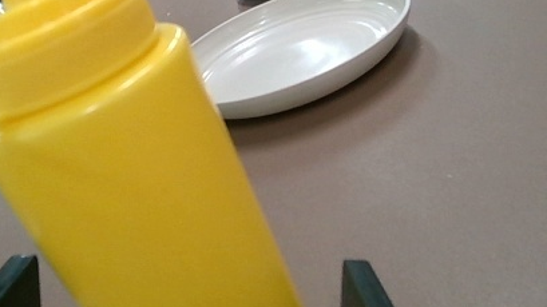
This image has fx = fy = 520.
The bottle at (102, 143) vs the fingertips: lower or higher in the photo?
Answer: higher
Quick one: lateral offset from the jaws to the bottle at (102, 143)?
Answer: 1.1cm left
